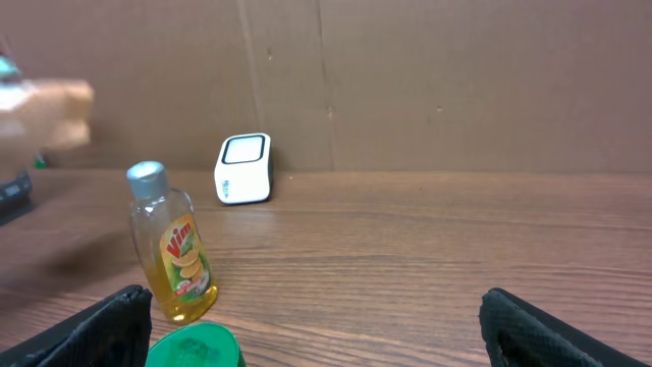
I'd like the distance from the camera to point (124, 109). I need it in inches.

29.0 inches

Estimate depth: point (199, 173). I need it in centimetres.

71.5 centimetres

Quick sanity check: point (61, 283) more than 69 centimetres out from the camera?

no

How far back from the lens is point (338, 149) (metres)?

0.636 metres

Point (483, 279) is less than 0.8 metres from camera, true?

yes

